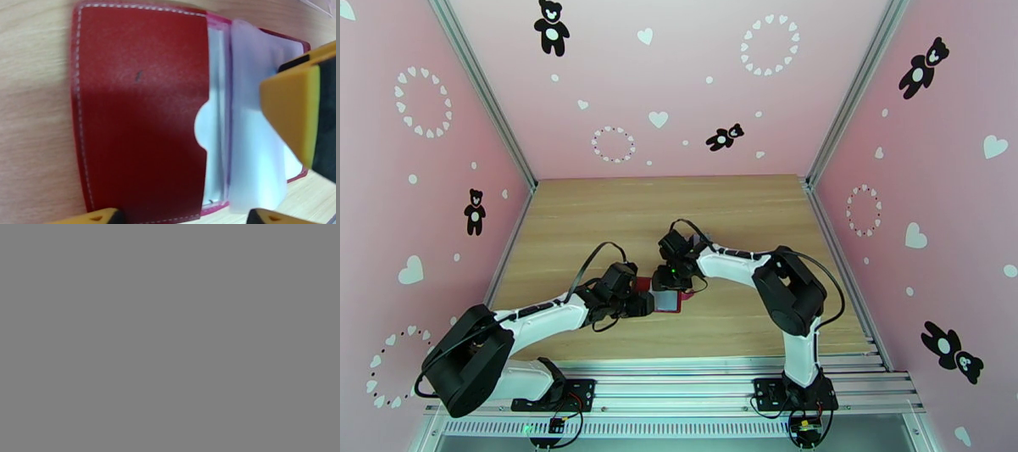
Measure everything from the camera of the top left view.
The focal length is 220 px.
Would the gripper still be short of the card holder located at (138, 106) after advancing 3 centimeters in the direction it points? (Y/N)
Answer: N
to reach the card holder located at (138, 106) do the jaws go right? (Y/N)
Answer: N
